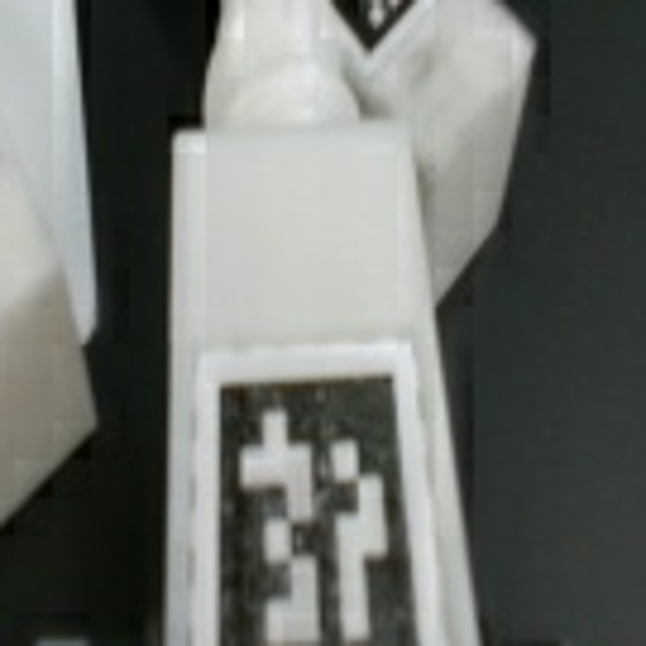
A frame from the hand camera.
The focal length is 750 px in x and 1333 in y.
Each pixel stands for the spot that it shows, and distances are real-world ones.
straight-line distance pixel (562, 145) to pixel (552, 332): 0.032 meters.
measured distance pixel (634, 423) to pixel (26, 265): 0.118 meters.
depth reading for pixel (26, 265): 0.125 meters.
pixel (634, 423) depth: 0.157 meters.
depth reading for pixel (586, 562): 0.147 meters.
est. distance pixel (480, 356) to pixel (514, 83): 0.033 meters.
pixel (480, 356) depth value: 0.160 meters.
